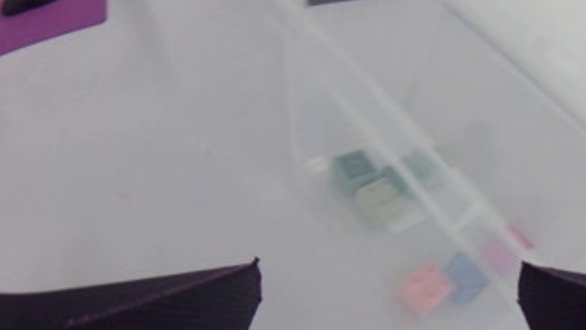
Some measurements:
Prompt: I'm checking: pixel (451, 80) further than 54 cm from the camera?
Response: nope

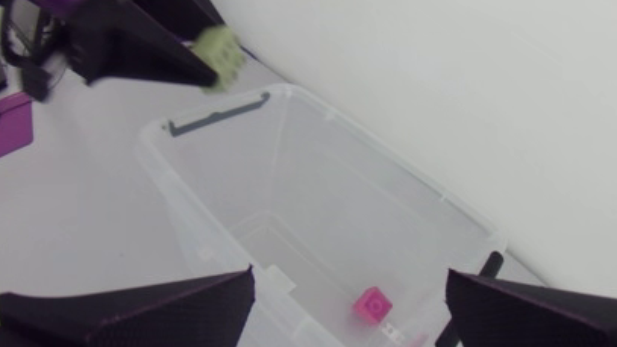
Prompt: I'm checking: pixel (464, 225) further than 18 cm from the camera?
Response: yep

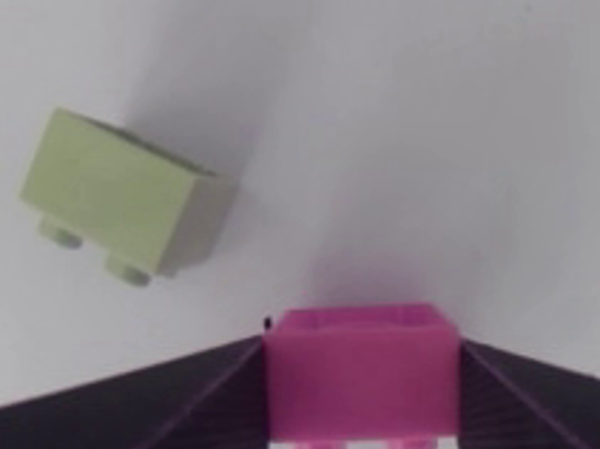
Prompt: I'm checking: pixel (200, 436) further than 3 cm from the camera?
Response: yep

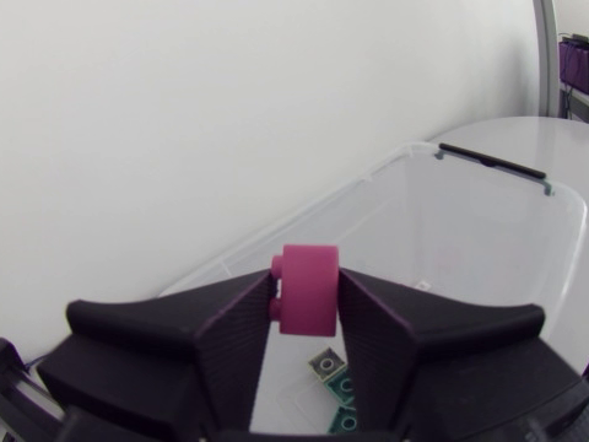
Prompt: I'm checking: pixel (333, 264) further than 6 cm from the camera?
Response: yep

